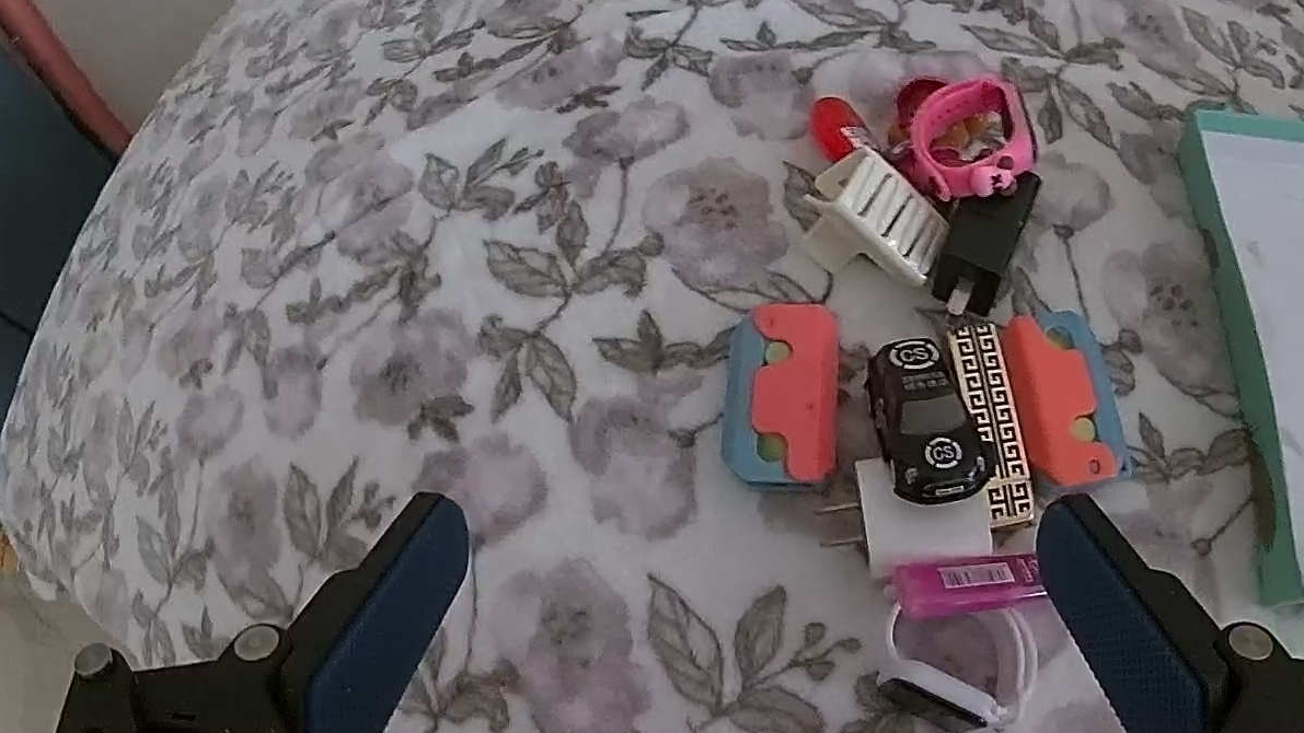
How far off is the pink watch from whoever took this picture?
233 mm.

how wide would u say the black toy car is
I'd put it at 30 mm.

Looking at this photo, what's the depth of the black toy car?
The black toy car sits about 198 mm away.

